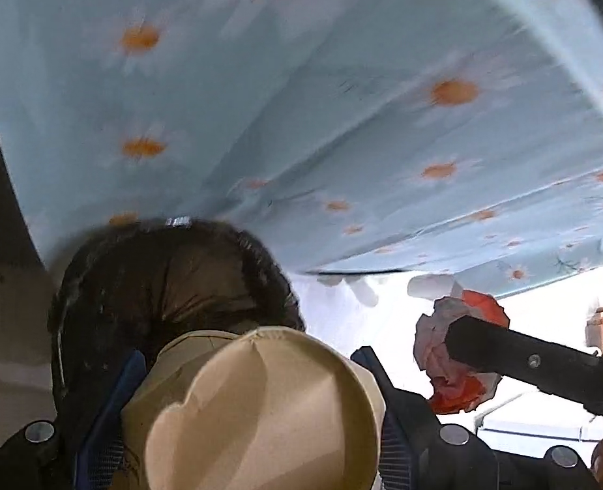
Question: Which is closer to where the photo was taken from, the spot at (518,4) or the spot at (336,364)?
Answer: The spot at (336,364).

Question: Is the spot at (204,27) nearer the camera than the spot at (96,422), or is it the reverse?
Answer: The spot at (96,422).

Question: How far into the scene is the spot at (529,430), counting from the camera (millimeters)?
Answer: About 1191 mm.

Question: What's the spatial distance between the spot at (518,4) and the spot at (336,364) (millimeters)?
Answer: About 131 mm.

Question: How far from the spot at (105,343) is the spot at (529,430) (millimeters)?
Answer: About 1436 mm.

